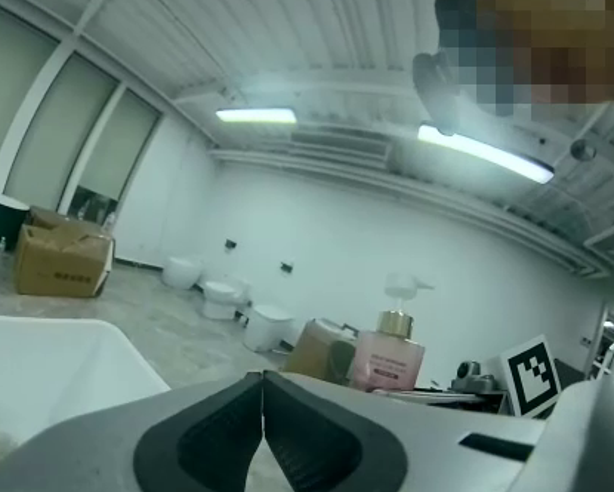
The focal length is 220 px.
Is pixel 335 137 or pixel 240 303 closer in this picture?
pixel 335 137

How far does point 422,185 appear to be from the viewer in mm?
2717

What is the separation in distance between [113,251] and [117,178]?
6.202 ft

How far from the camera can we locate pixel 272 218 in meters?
3.68

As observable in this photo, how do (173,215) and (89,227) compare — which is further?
(173,215)

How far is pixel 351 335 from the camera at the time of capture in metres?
2.67

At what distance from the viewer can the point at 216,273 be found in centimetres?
375.0

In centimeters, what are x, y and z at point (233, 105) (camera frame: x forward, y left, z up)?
(286.3, 97.6, 205.3)

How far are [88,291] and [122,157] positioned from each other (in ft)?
7.77

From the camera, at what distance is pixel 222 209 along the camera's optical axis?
405.3 centimetres

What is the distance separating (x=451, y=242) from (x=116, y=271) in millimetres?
4733

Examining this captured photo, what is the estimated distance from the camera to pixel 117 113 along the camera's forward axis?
2.38 m

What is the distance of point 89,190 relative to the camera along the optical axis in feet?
7.63

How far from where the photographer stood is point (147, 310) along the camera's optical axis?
2.02 metres

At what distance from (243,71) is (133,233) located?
300.4 centimetres

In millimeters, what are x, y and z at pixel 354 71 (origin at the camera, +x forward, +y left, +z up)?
(1849, -498, 1594)

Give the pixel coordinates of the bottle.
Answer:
(388, 359)

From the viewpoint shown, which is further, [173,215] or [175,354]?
[173,215]
